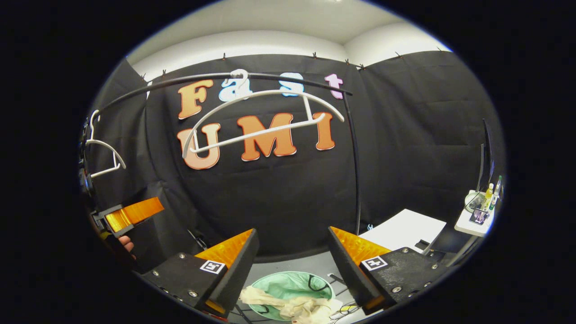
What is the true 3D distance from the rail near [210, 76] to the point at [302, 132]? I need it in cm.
81.6
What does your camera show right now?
A fisheye view shows a gripper's two orange-and-black fingers in front of a black curtain with colorful letters, with white hangers on a rail and a basket of cloth below.
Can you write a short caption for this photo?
A gripper faces white hangers on a rail, with a container of fabric below.
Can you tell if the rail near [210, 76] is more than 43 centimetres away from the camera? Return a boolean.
false
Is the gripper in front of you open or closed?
Open
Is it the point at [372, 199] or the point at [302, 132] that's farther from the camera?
point at [372, 199]
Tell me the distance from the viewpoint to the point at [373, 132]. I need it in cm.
123.4
